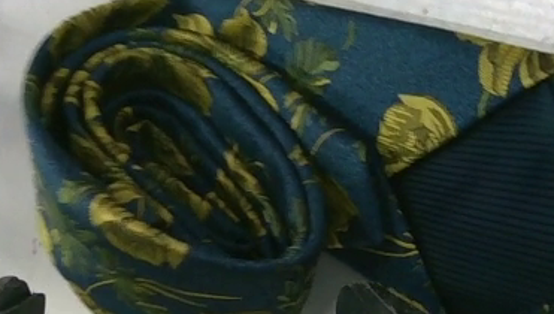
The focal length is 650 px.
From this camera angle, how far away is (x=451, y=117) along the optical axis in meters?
0.158

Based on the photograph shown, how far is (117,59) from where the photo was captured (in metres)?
0.185

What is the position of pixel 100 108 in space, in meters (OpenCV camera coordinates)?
(-0.052, -0.014, 0.188)

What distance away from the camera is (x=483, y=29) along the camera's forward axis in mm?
163

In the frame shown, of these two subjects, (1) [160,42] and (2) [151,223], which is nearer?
(2) [151,223]

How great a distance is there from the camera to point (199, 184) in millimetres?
186

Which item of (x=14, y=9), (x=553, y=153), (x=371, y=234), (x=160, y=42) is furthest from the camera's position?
(x=14, y=9)

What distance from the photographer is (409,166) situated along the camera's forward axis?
0.546ft

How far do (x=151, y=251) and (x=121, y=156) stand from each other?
0.143 ft

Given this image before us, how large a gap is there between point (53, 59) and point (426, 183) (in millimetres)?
110

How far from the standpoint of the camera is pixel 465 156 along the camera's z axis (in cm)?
15.8

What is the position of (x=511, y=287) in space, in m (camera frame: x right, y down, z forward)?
(0.053, 0.030, 0.152)

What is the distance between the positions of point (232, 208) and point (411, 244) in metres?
0.049

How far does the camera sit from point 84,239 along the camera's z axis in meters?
0.156

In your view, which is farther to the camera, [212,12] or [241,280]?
[212,12]

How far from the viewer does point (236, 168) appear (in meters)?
0.179

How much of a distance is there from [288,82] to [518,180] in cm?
6.6

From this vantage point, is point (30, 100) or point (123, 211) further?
point (30, 100)

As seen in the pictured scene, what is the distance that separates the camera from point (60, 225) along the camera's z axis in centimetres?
16.4

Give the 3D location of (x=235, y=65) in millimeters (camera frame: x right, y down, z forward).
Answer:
(-12, -26, 186)

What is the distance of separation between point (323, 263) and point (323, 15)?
0.232 feet

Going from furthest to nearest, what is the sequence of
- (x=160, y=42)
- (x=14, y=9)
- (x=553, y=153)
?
(x=14, y=9), (x=160, y=42), (x=553, y=153)

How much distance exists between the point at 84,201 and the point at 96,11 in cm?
6.9
